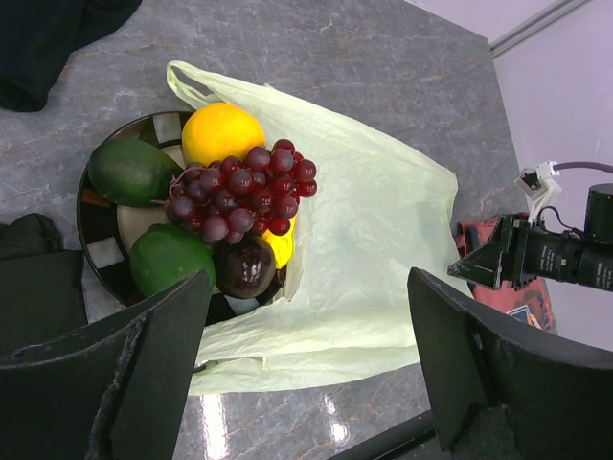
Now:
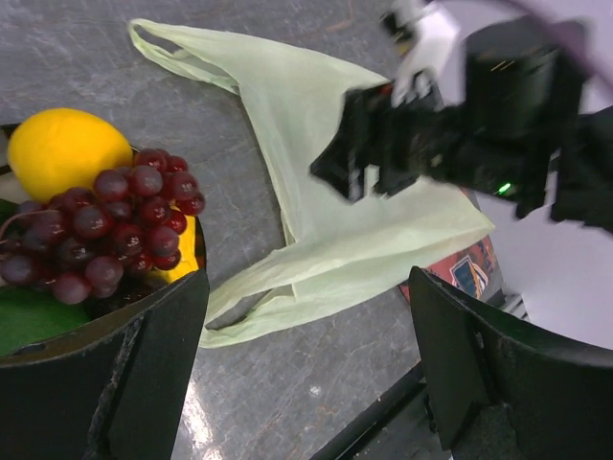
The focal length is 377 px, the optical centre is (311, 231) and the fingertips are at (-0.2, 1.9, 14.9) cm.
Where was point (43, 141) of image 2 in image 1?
[214, 121]
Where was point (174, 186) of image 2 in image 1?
[300, 169]
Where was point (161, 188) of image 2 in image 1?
[291, 168]
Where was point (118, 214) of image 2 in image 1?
[257, 181]
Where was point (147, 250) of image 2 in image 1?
[272, 212]
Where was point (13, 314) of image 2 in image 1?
[170, 241]
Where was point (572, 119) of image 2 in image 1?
out of view
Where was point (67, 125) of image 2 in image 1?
[231, 113]
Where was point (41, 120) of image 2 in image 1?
[214, 107]
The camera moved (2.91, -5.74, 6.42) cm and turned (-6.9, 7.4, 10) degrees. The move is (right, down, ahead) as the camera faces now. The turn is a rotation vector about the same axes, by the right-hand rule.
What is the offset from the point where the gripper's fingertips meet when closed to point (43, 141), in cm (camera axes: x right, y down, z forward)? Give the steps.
Match in image 1: (214, 121)
Lens distortion: small
Corrected for the turn = (214, 121) rotated by (6.9, -7.4, -10) degrees = (131, 88)
Parallax in x = 131 - 43 = 88 px
Pixels from centre = 131 - 311 = -180 px
Depth = (focal length × move right - pixels from centre × move ahead) / parallax = (377 × 2.91 - (-180) × 6.42) / 88 = (1097.07 - (-1155.6)) / 88 = 2252.67 / 88 = 25.6 cm
Right of the camera ≈ -18.5 cm
Down from the camera ≈ -6.2 cm
Offset = (right, down, depth) - fingertips = (-18.5, -6.2, 25.6) - (-0.2, 1.9, 14.9) = (-18.3, -8.1, 10.7) cm
Between the fingers? no
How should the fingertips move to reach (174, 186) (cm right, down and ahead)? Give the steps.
Match in image 1: (300, 169)
Lens distortion: small
Corrected for the turn = (300, 169) rotated by (6.9, -7.4, -10) degrees = (235, 127)
Parallax in x = 235 - 174 = 61 px
Pixels from centre = 235 - 311 = -76 px
Depth = (focal length × move right - pixels from centre × move ahead) / parallax = (377 × 2.91 - (-76) × 6.42) / 61 = (1097.07 - (-487.92)) / 61 = 1584.99 / 61 = 26.0 cm
Right of the camera = (x - centre x) × depth / focal length = (174 - 311) × 26.0 / 377 = -9.4 cm
Down from the camera = (y - centre y) × depth / focal length = (186 - 231) × 26.0 / 377 = -3.1 cm
Offset = (right, down, depth) - fingertips = (-9.4, -3.1, 26.0) - (-0.2, 1.9, 14.9) = (-9.2, -5.0, 11.1) cm
Between the fingers? no
